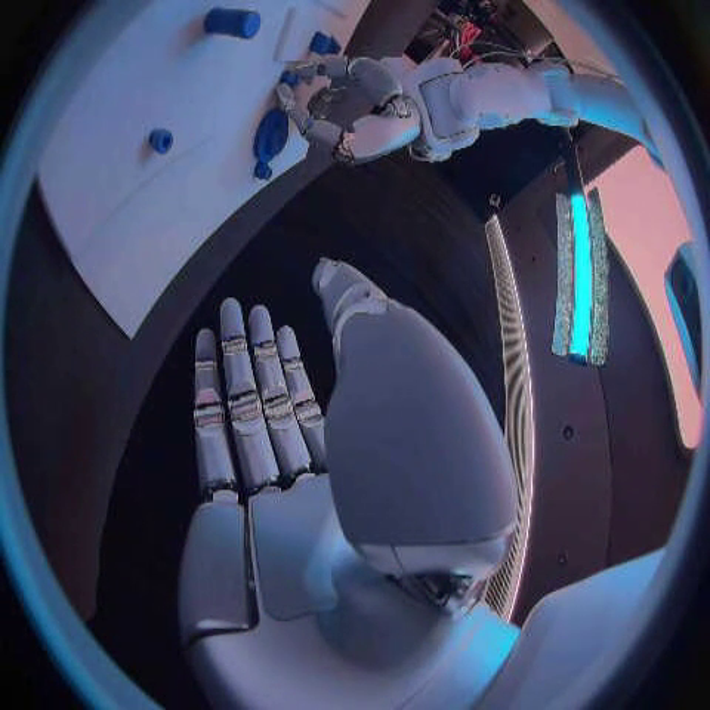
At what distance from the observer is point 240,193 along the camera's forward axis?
0.692ft

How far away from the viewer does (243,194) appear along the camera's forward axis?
0.719 feet

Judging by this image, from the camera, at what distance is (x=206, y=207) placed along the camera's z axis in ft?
0.541

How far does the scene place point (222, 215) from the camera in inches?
7.98
